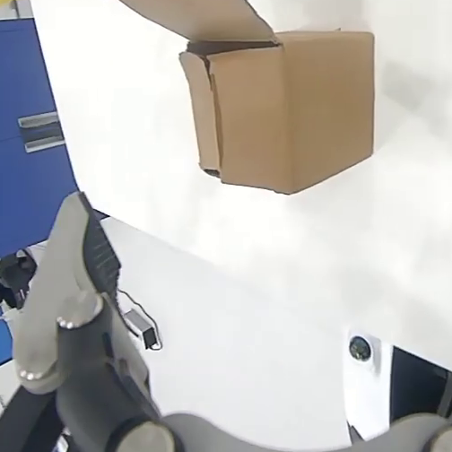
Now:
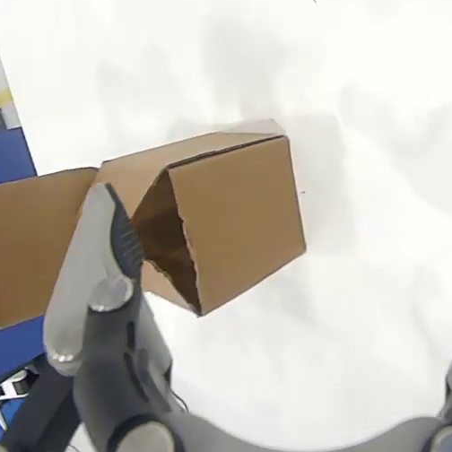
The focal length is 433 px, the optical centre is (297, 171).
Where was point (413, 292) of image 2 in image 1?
[434, 121]
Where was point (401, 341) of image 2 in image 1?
[413, 173]
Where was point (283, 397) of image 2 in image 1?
[283, 250]
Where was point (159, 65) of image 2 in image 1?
out of view
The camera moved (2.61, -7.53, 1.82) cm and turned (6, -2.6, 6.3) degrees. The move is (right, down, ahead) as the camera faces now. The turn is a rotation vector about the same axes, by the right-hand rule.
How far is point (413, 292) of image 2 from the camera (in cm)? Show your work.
Match in image 1: (434, 121)
Lens distortion: small
With the camera's turn undone = (434, 121) rotated by (-6, 2.6, -6.3) degrees = (451, 150)
Shift in y = 150 - 292 = -142 px
Pixels from centre = 150 - 171 = -21 px
Depth = (focal length * move down - pixels from centre * move ahead) / shift = (433 * (-7.53) - (-21) * 1.82) / (-142) = (-3260.49 - (-38.22)) / (-142) = -3222.27 / (-142) = 22.7 cm
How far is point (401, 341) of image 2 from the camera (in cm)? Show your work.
Match in image 1: (413, 173)
Lens distortion: small
With the camera's turn undone = (413, 173) rotated by (-6, 2.6, -6.3) degrees = (437, 205)
Shift in y = 205 - 341 = -136 px
Pixels from centre = 205 - 171 = 34 px
Depth = (focal length * move down - pixels from centre * move ahead) / shift = (433 * (-7.53) - 34 * 1.82) / (-136) = (-3260.49 - 61.88) / (-136) = -3322.37 / (-136) = 24.4 cm
